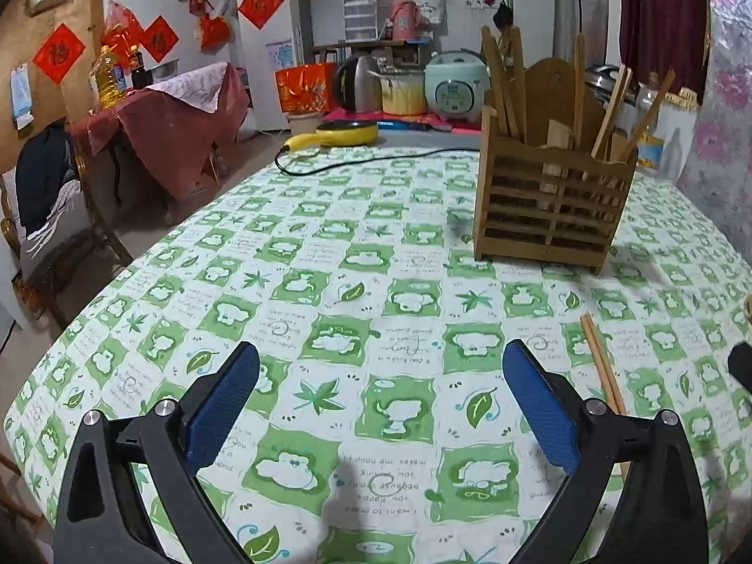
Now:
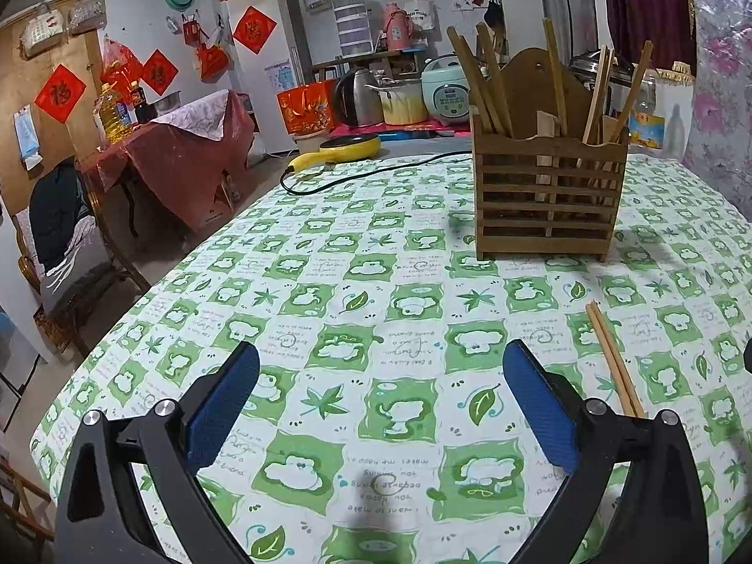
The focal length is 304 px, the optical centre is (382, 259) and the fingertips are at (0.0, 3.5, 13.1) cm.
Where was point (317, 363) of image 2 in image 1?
[311, 354]
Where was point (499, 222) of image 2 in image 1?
[501, 225]
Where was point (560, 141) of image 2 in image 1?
[573, 154]
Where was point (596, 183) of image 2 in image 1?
[598, 198]
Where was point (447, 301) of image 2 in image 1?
[445, 300]
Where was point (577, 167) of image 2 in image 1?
[582, 180]
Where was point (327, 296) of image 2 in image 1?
[322, 284]
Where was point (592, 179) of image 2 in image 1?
[595, 194]
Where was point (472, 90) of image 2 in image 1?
[492, 92]
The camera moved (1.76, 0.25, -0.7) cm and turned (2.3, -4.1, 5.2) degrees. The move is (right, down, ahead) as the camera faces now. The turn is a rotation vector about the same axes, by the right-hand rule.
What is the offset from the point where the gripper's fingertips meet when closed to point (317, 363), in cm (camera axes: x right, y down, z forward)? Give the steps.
In image 1: (311, 354)
Lens distortion: small
Corrected for the turn = (311, 354) rotated by (-2.3, 4.1, -5.2) degrees = (342, 371)
Shift in x = 342 − 317 = 25 px
Pixels from centre = 342 − 382 = -40 px
Depth = (focal length × move right − pixels from centre × move ahead) / shift = (304 × 1.76 − (-40) × (-0.7)) / 25 = (535.04 − 28) / 25 = 507.04 / 25 = 20.3 cm
Right of the camera ≈ -4.6 cm
Down from the camera ≈ 7.3 cm
Offset = (right, down, depth) − fingertips = (-4.6, 7.3, 20.3) − (0.0, 3.5, 13.1) = (-4.6, 3.8, 7.2) cm
Between the fingers? no
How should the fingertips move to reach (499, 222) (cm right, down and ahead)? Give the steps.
In image 1: (501, 225)
Lens distortion: small
Corrected for the turn = (501, 225) rotated by (-2.3, 4.1, -5.2) degrees = (523, 225)
Shift in x = 523 − 499 = 24 px
Pixels from centre = 523 − 382 = 141 px
Depth = (focal length × move right − pixels from centre × move ahead) / shift = (304 × 1.76 − 141 × (-0.7)) / 24 = (535.04 − (-98.7)) / 24 = 633.74 / 24 = 26.4 cm
Right of the camera ≈ 10.8 cm
Down from the camera ≈ -3.4 cm
Offset = (right, down, depth) − fingertips = (10.8, -3.4, 26.4) − (0.0, 3.5, 13.1) = (10.8, -6.9, 13.3) cm
Between the fingers? no
